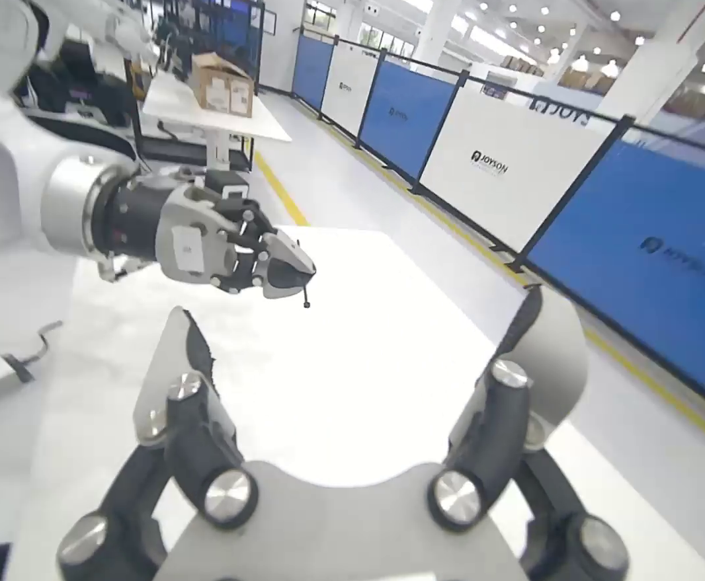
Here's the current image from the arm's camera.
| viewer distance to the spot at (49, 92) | 182 cm. |
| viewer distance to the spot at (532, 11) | 464 cm. |
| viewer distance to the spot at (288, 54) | 439 cm. |
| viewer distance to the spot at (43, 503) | 21 cm. |
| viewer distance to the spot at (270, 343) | 38 cm. |
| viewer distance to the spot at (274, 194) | 214 cm. |
